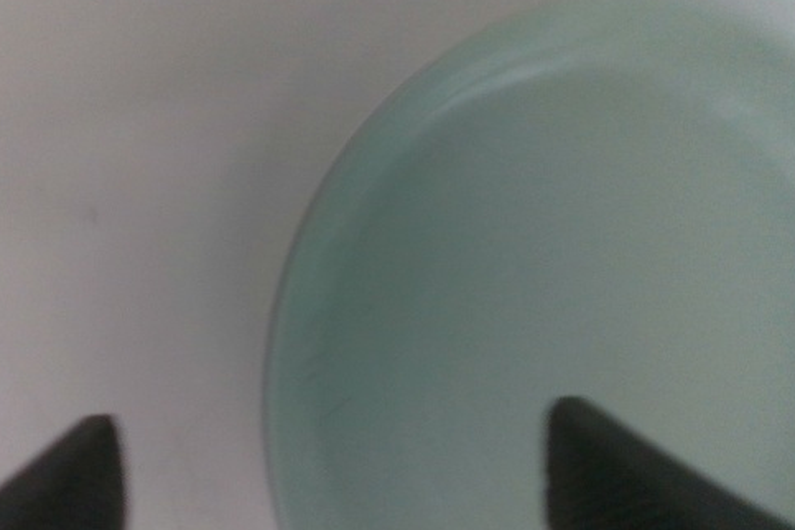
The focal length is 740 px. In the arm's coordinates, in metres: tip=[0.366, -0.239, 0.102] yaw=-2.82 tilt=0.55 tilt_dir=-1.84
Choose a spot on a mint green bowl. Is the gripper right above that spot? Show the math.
Mint green bowl: at (570, 236)
Spot straight below the gripper: (247, 427)
Gap right in the image ~ 0.093 m
Gap up in the image ~ 0.048 m
Image right, in the arm's axes = (cos(yaw), sin(yaw)) = (cos(-2.82), sin(-2.82)) = (-0.949, -0.316)
Image up, in the arm's axes = (-sin(yaw), cos(yaw)) = (0.316, -0.949)
Move = gap right * image right + gap up * image up = 0.093 * (-0.949, -0.316) + 0.048 * (0.316, -0.949) = (-0.073, -0.075) m
Goal = tip + move = (0.366, -0.239) + (-0.073, -0.075) = (0.293, -0.314) m
Distance to move = sqrt((-0.073)**2 + (-0.075)**2) = 0.105 m
Lined up (within 0.02 m)? 0.105 >= 0.02, so no
